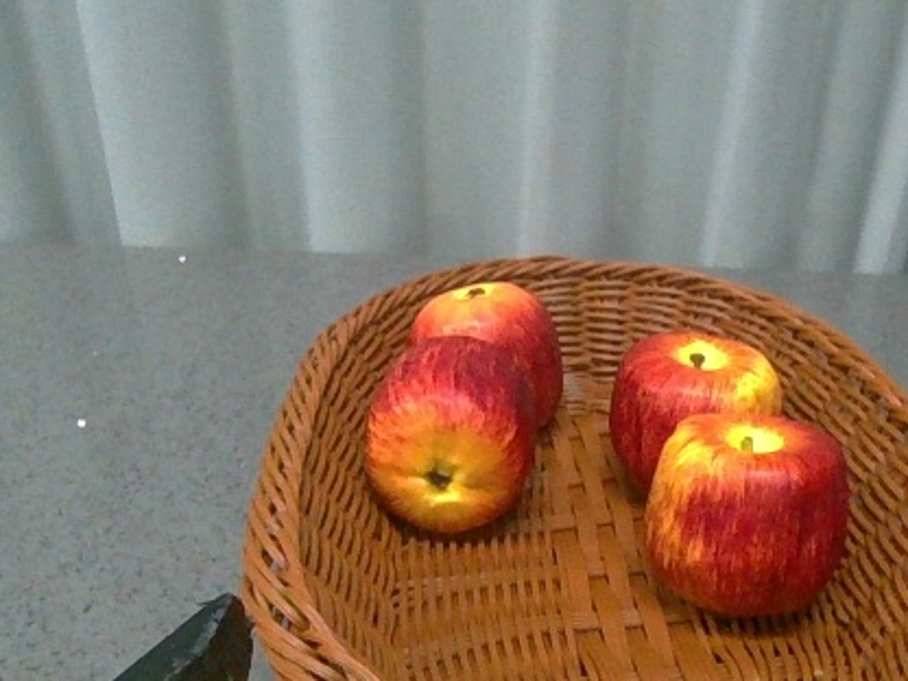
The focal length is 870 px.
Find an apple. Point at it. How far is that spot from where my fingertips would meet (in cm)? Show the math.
Where the fingertips would meet: at (598, 608), depth ≈ 10.2 cm
Apple: at (751, 490), depth ≈ 27.1 cm
Forward = object depth - fingertip depth = 27.1 - 10.2 = 16.9 cm
Right of the fingertips ≈ 6.3 cm
Down from the fingertips ≈ -0.1 cm
Distance = √(forward² + right² + down²) = √(16.9² + 6.3² + (-0.1)²) = 18.0 cm
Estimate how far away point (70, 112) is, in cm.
65.3
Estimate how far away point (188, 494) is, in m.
0.382
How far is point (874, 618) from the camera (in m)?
0.293
